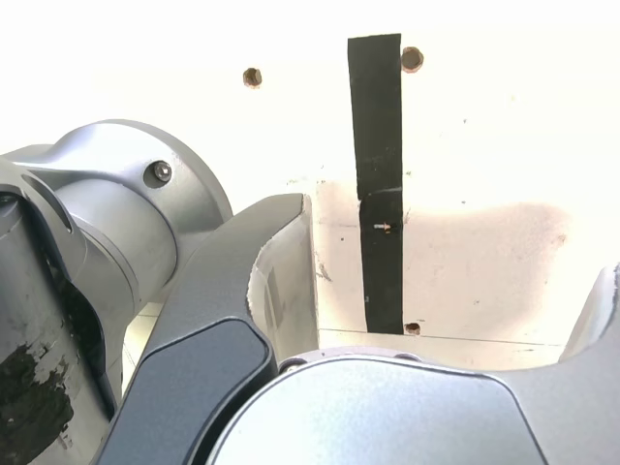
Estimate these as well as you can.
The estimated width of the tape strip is 2 cm.
